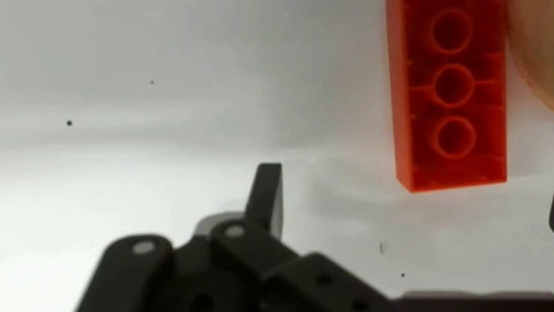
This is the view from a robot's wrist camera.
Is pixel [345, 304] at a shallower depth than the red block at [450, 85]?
yes

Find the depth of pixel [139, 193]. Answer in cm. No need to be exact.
around 18 centimeters

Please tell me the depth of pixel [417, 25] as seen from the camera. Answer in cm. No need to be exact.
around 15 centimeters

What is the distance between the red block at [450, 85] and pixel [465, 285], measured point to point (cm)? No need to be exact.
around 8 centimeters

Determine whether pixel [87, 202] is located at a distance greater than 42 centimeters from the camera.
no

